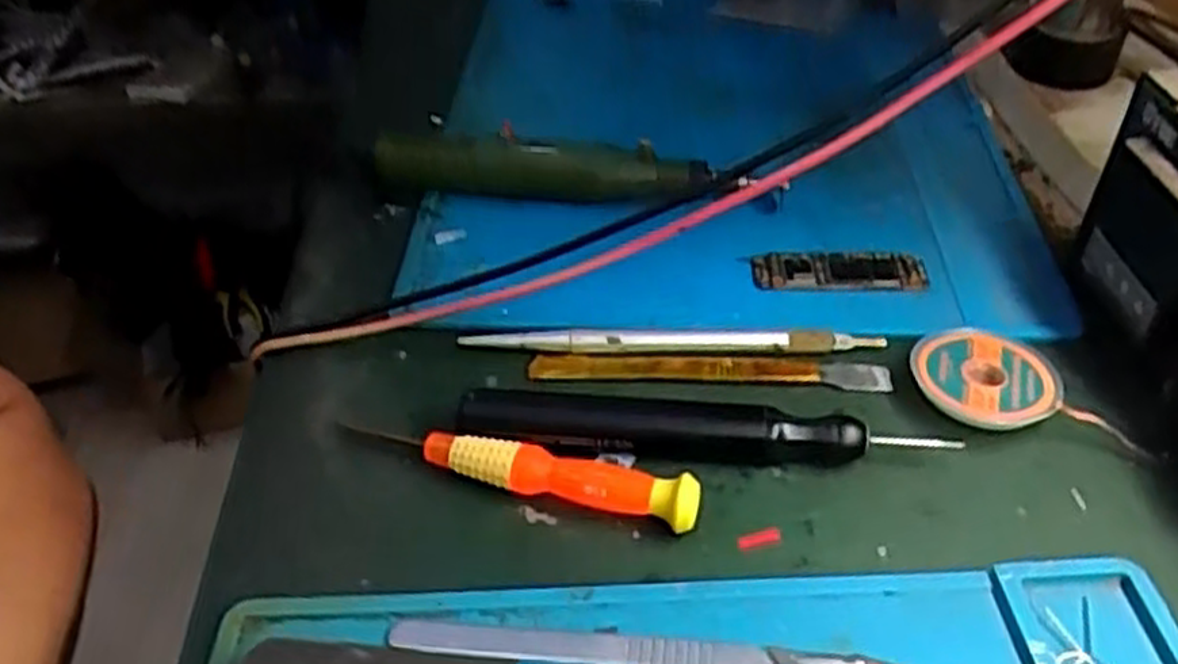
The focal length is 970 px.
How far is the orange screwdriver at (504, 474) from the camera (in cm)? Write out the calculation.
Opposite edges: (344, 428), (701, 494)
Physical size across the view ≈ 10.8 cm
Apparent size = √((701 − 344)² + (494 − 428)²) = 363 px
Distance from the camera = focal length × physical size / apparent size = 970 × 10.8 / 363 = 28.9 cm
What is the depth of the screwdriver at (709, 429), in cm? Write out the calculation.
Opposite edges: (456, 416), (960, 448)
Physical size across the view ≈ 15.5 cm
Apparent size = √((960 − 456)² + (448 − 416)²) = 505 px
Distance from the camera = focal length × physical size / apparent size = 970 × 15.5 / 505 = 29.8 cm
